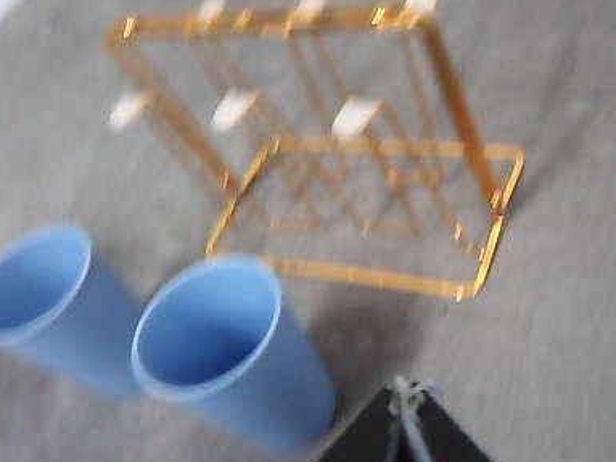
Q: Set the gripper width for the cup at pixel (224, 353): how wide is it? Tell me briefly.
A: It's about 0.078 m across.
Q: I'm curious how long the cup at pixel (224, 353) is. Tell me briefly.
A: I'd put the cup at pixel (224, 353) at 0.114 m.
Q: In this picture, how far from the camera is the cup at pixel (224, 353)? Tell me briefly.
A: It's about 0.430 m away.
